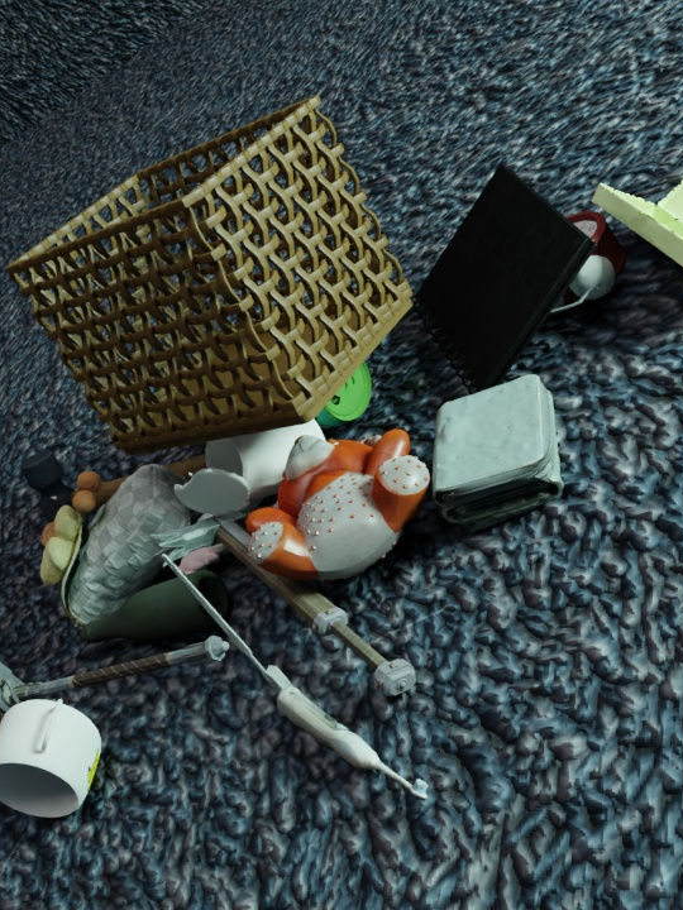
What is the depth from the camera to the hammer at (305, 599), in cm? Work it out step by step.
Opposite edges: (218, 522), (411, 691)
Actual size across the line of sight ~ 21.7 cm
Size in the image = sqrt((411 - 218)**2 + (691 - 522)**2) = 257 px
Focal length ~ 1160 px
Distance from the camera = focal length * actual size / size in the image = 1160 * 21.7 / 257 = 97.9 cm
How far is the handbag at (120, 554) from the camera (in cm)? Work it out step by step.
Opposite edges: (173, 472), (74, 622)
Actual size across the line of sight ~ 18.4 cm
Size in the image = sqrt((173 - 74)**2 + (622 - 472)**2) = 180 px
Distance from the camera = focal length * actual size / size in the image = 1160 * 18.4 / 180 = 118.6 cm
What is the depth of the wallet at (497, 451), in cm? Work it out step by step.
Opposite edges: (498, 384), (497, 523)
Actual size across the line of sight ~ 11.4 cm
Size in the image = sqrt((498 - 497)**2 + (523 - 384)**2) = 139 px
Distance from the camera = focal length * actual size / size in the image = 1160 * 11.4 / 139 = 95.1 cm
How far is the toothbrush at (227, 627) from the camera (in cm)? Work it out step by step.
Opposite edges: (160, 556), (288, 688)
Actual size across the line of sight ~ 14.3 cm
Size in the image = sqrt((288 - 160)**2 + (688 - 556)**2) = 184 px
Distance from the camera = focal length * actual size / size in the image = 1160 * 14.3 / 184 = 90.2 cm
